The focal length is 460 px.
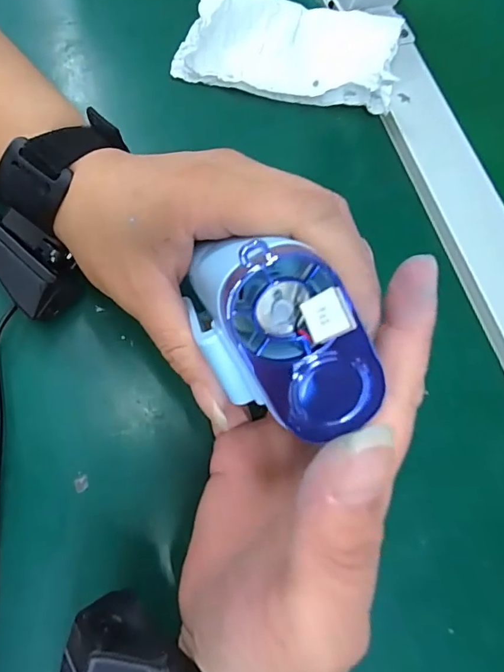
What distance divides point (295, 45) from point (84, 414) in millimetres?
276

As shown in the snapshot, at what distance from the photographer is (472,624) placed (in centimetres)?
25.7

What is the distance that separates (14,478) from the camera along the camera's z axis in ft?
0.719

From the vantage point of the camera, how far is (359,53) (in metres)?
0.301

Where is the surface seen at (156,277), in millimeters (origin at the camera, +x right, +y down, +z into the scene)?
(-40, -24, 169)

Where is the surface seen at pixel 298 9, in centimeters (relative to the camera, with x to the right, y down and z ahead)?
(2.7, -23.6, 31.3)

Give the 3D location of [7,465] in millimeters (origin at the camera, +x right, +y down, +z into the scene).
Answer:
(-126, 62, 219)

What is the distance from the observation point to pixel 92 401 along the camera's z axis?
0.772 ft

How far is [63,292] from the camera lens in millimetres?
218

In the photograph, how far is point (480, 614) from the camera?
10.19 inches

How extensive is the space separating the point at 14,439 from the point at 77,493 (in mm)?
41

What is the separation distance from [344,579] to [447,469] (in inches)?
6.20

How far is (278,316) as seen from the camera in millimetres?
146

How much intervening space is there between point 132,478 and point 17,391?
74 mm

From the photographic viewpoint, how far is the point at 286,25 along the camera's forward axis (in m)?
0.307

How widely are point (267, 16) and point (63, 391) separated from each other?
283 millimetres

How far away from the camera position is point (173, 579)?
0.200 meters

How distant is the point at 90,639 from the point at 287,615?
61mm
